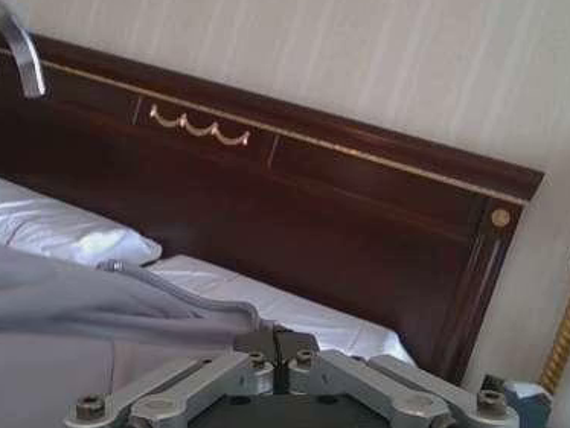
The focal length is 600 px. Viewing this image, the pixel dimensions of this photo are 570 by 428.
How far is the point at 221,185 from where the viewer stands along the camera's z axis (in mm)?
1860

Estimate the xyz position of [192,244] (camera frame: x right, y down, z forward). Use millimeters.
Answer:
(-295, 97, 1895)

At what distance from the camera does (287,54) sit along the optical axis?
184.9cm

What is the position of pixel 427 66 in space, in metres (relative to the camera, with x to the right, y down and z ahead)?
(0.404, -0.423, 1.741)

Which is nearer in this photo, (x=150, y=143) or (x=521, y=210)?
(x=521, y=210)

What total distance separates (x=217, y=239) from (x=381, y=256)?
0.506 m

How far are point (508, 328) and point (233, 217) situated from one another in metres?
0.838

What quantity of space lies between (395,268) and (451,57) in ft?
2.030

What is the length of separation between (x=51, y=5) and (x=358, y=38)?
3.672 feet

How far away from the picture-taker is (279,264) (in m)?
1.819

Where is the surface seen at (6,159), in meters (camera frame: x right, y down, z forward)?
(-1.006, -0.198, 2.094)

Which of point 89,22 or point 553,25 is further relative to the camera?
point 89,22

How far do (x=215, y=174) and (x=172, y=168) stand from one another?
0.490 ft

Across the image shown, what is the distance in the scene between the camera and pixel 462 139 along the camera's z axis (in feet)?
5.641

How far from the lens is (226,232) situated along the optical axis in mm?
1862

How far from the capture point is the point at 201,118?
187.0 centimetres

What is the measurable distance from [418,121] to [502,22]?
346mm

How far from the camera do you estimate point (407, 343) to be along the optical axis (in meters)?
1.722

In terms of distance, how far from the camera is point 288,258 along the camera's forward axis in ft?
5.935

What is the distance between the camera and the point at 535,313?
1.661m
